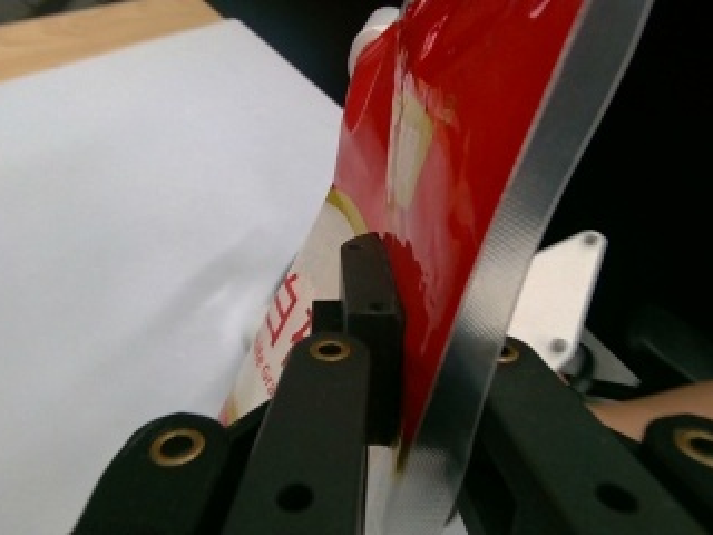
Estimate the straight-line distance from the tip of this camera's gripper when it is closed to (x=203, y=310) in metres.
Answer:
0.266

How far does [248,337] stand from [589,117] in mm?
324

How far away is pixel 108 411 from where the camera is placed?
0.281 m

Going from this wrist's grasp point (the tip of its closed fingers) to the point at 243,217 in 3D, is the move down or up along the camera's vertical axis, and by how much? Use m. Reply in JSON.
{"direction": "up", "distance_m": 0.045}

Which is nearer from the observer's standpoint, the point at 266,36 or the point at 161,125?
the point at 161,125

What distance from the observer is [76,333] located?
0.971 feet

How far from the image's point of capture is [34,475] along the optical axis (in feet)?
0.809

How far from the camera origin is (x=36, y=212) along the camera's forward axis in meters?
0.324

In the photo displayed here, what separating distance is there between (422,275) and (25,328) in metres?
0.294

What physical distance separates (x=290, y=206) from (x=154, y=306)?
0.167 m

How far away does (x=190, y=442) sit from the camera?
2.34 inches

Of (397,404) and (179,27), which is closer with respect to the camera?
(397,404)

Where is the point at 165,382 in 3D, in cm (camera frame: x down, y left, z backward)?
(7.5, 12.4, -30.8)

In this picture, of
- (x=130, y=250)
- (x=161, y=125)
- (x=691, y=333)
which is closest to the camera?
(x=130, y=250)

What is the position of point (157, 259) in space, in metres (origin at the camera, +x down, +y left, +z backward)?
(-0.006, 0.148, -0.352)

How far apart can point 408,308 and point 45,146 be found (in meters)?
0.380

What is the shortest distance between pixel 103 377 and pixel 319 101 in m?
0.397

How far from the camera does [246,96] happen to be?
0.504 meters

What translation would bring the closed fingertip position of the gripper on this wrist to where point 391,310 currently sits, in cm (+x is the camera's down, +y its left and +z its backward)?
(0.5, -0.1, 3.1)

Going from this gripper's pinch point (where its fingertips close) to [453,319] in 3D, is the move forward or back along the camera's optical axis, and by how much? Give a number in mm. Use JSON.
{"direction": "back", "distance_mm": 44}

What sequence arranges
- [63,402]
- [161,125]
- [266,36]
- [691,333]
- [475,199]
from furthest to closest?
1. [266,36]
2. [691,333]
3. [161,125]
4. [63,402]
5. [475,199]

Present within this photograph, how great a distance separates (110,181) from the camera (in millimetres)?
368

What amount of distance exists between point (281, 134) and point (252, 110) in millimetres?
40

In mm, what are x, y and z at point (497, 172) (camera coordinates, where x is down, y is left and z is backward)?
(-12, -18, -64)

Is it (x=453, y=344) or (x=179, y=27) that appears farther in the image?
(x=179, y=27)

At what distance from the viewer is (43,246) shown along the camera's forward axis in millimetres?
314

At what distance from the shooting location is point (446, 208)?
72mm
